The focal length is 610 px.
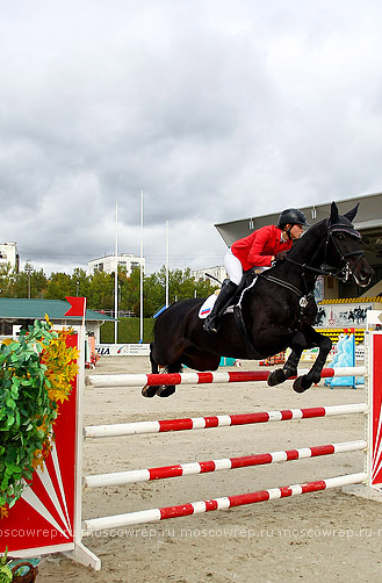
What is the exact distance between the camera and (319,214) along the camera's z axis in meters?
29.6

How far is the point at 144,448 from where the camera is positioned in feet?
23.5

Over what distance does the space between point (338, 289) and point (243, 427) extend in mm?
31009

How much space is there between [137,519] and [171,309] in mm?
1876

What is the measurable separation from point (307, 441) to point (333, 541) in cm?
382

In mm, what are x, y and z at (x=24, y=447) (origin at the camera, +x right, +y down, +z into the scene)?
(-777, 731, 2808)

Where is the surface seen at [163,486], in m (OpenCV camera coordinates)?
(-0.25, 1.75, 5.38)

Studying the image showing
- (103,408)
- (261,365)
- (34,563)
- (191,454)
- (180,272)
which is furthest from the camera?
(180,272)

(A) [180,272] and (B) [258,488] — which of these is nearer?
(B) [258,488]

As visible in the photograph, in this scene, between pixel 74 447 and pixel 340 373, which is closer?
pixel 74 447

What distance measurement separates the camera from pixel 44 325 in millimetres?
3043

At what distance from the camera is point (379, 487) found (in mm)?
5194

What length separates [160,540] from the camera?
3900 mm

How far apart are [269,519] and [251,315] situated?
5.05 ft

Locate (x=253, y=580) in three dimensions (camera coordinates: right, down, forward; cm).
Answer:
(34, 156, 321)

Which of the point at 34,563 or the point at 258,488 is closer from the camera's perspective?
the point at 34,563

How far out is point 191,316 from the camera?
15.1 ft

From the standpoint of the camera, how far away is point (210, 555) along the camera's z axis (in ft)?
11.8

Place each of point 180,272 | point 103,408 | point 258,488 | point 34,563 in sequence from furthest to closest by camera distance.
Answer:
point 180,272, point 103,408, point 258,488, point 34,563

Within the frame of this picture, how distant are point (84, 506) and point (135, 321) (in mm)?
46852

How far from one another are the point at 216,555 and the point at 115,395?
11493 millimetres

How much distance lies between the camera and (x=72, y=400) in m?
3.41

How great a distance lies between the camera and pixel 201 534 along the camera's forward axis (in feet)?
13.2
